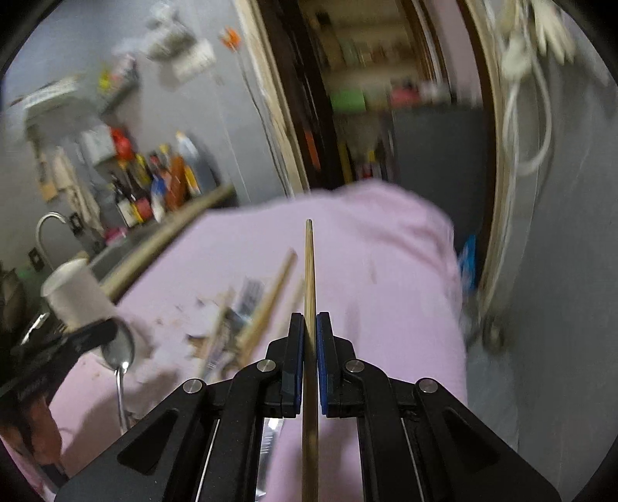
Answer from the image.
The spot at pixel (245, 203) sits 837 mm from the camera.
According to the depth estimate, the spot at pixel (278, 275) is 280 mm from the camera.
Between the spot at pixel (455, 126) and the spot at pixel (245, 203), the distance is 940 mm.
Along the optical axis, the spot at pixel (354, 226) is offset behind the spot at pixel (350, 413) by 244 mm.
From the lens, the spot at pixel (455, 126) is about 755 mm away.
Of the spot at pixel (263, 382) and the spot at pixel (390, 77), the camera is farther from the spot at pixel (390, 77).
